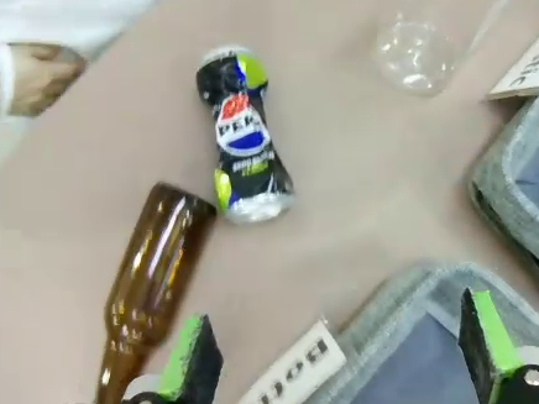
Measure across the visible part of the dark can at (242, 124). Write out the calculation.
True size ≈ 13.5 cm
Edges: (229, 47), (259, 220)
Apparent size = √((259 − 229)² + (220 − 47)²) = 176 px
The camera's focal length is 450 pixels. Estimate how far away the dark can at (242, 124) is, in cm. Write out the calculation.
Distance from the camera = focal length × true size / apparent size = 450 × 13.5 / 176 = 34.5 cm
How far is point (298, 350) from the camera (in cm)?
32.7
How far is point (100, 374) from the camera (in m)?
0.302
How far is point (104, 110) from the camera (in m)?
0.375
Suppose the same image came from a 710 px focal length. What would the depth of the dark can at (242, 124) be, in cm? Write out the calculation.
Distance from the camera = focal length × true size / apparent size = 710 × 13.5 / 176 = 54.5 cm
